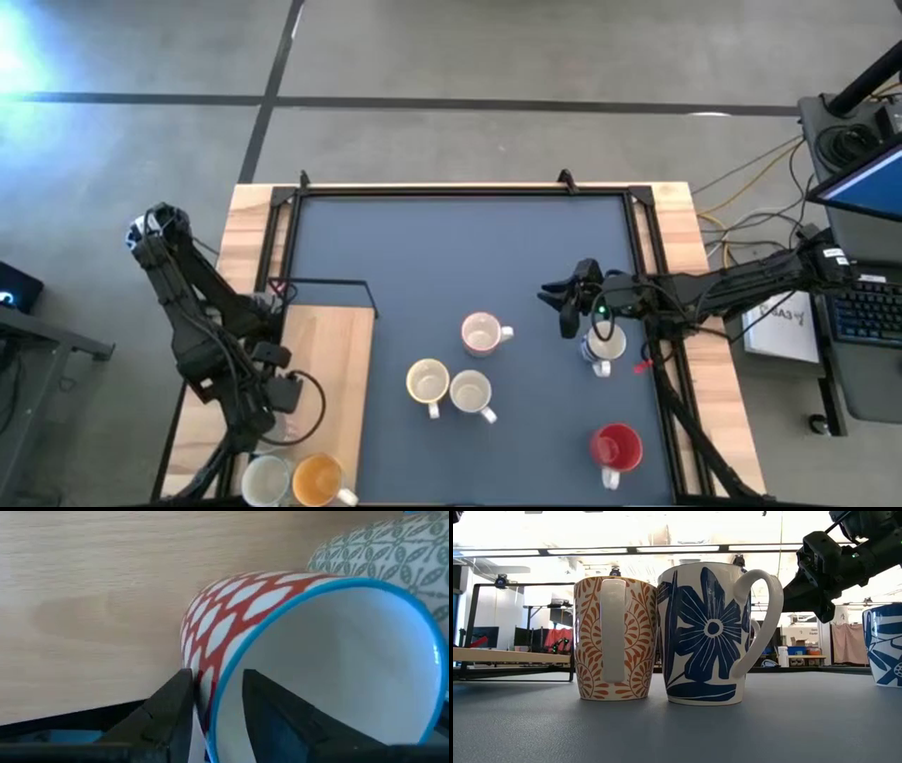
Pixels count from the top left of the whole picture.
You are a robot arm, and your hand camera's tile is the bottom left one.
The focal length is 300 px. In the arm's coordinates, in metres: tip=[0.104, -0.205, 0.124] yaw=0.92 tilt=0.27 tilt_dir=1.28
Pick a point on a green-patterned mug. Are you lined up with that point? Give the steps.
Green-patterned mug: pixel (412, 552)
Going straight down, the gripper lands at: (174, 627)
Gap right in the picture ≈ 0.081 m
Gap up in the picture ≈ 0.045 m
Picture right, in the arm's axes = (cos(yaw), sin(yaw)) = (cos(0.92), sin(0.92)) = (0.606, 0.796)
Picture up, in the arm's axes = (-sin(yaw), cos(yaw)) = (-0.796, 0.606)
Move = gap right · picture right + gap up · picture up = 0.081 · (0.606, 0.796) + 0.045 · (-0.796, 0.606) = (0.013, 0.092) m
Goal = tip + move = (0.104, -0.205) + (0.013, 0.092) = (0.117, -0.113) m
Distance to move = √(0.013² + 0.092²) = 0.093 m
Lined up (within 0.02 m)? 0.093 ≥ 0.02, so no
